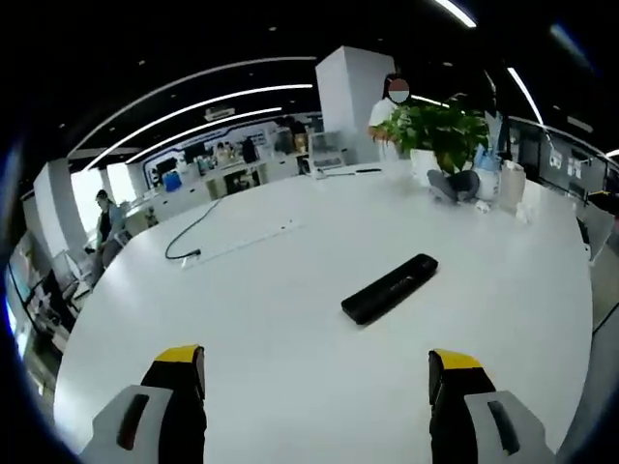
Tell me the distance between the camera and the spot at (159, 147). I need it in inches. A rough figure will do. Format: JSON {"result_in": 140}
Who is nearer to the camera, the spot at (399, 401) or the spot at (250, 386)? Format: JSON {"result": "spot at (399, 401)"}
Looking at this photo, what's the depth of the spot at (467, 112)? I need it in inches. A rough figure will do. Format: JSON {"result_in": 15}
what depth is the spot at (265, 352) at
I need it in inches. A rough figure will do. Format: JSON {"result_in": 8}
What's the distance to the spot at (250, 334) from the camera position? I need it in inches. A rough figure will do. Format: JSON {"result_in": 8}
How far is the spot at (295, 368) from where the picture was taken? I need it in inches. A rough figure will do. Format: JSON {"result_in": 7}
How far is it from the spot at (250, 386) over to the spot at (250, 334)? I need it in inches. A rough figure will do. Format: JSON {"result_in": 3}
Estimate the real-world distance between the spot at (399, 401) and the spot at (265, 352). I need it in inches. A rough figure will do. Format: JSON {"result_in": 6}
